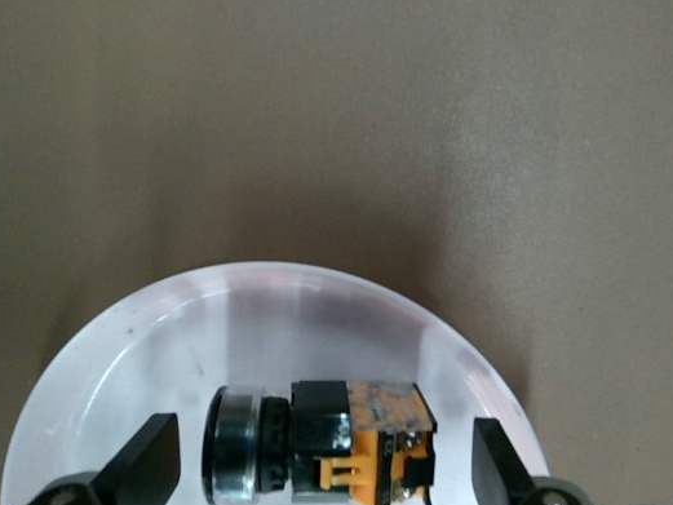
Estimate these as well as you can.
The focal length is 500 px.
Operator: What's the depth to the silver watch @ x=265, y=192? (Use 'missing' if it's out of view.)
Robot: missing
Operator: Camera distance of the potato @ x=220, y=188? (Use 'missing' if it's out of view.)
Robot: missing
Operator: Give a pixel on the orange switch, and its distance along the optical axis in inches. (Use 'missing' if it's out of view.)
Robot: x=322, y=446, 6 in
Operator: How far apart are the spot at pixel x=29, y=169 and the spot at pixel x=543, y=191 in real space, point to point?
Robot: 7 in
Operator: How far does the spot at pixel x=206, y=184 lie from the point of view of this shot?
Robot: 7 in
